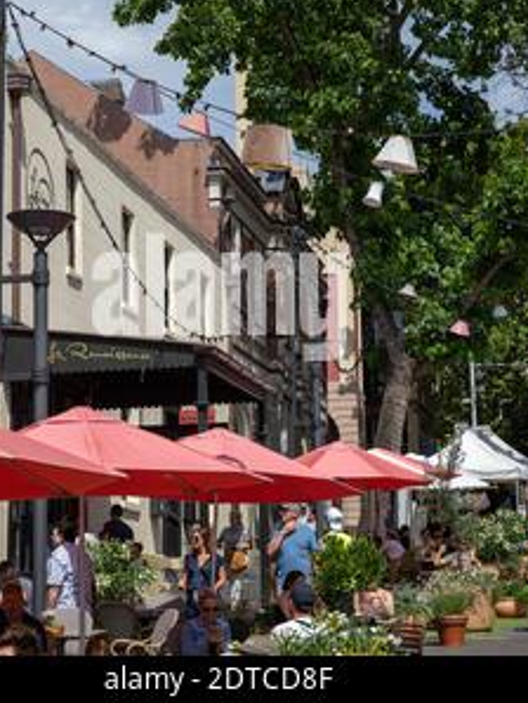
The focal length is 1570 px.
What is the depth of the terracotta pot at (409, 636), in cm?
1467.2
